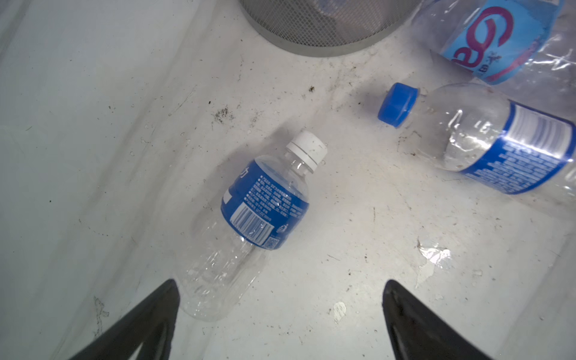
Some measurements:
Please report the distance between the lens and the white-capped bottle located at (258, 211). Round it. 15 cm
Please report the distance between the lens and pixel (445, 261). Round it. 18 cm
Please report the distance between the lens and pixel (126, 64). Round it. 24 cm
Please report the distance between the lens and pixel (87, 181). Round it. 24 cm
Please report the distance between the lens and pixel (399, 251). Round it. 19 cm
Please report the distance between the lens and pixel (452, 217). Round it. 19 cm
